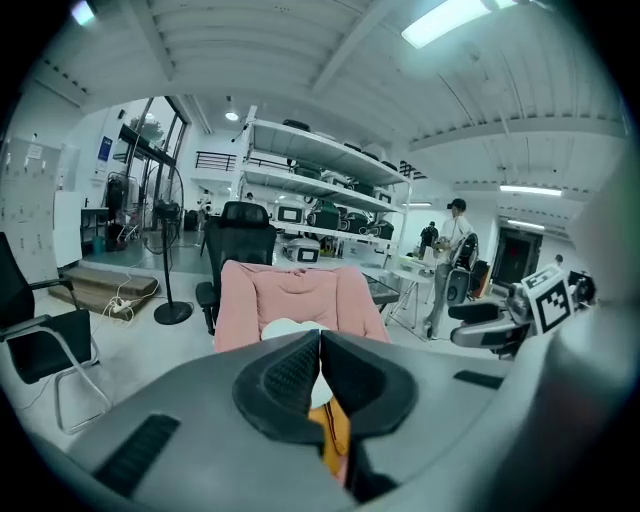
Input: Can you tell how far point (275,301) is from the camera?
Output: 57.0 centimeters.
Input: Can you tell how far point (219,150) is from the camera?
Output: 547.4 centimeters.
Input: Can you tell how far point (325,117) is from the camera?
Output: 179.1 centimeters.
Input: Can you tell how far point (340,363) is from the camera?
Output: 8.2 centimeters.
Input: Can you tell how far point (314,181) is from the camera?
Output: 128.8 centimeters.
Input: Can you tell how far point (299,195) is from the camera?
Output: 187.6 centimeters.
